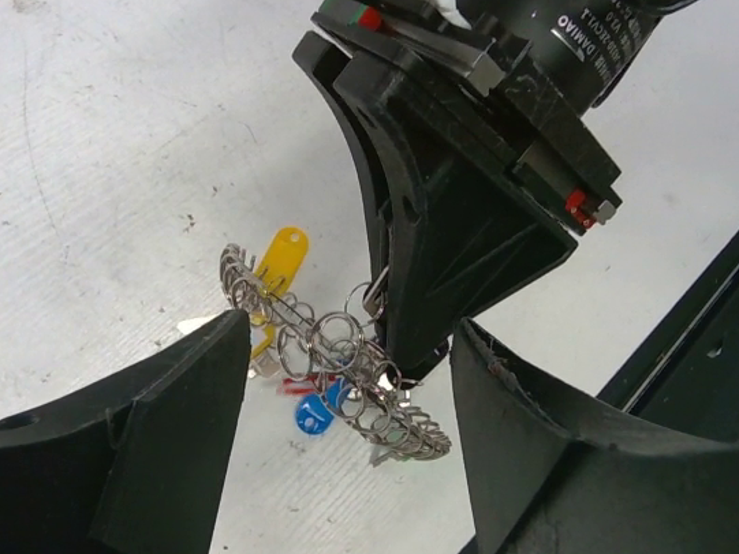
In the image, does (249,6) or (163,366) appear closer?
(163,366)

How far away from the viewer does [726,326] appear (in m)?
0.414

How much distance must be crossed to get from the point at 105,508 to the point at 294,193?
29.4 centimetres

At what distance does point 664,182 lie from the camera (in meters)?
0.424

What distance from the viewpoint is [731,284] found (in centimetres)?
42.4

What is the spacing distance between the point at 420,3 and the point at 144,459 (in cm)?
11.1

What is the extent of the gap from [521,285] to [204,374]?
0.394 ft

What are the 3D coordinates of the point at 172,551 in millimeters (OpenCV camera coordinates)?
(-34, 48, 94)

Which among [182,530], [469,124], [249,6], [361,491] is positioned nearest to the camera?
[182,530]

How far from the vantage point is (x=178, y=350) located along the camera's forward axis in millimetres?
112

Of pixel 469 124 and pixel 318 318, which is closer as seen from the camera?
pixel 469 124

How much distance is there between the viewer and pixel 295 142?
14.06 inches

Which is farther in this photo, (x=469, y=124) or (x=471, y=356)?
(x=469, y=124)

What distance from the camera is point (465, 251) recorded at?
0.576 ft

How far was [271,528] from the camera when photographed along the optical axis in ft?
1.025

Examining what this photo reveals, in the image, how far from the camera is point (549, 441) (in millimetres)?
68

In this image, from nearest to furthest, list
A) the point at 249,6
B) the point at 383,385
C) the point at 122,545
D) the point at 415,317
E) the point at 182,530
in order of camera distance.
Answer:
the point at 122,545 < the point at 182,530 < the point at 415,317 < the point at 383,385 < the point at 249,6

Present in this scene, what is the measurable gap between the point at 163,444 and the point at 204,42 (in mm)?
334

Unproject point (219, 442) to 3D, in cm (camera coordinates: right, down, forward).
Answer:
(-3.4, 3.7, 12.0)

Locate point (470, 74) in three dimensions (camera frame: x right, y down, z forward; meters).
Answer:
(0.022, -0.044, 0.115)

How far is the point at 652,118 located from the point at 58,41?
44.0cm

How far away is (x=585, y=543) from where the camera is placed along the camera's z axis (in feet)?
0.199

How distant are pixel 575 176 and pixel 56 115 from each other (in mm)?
311
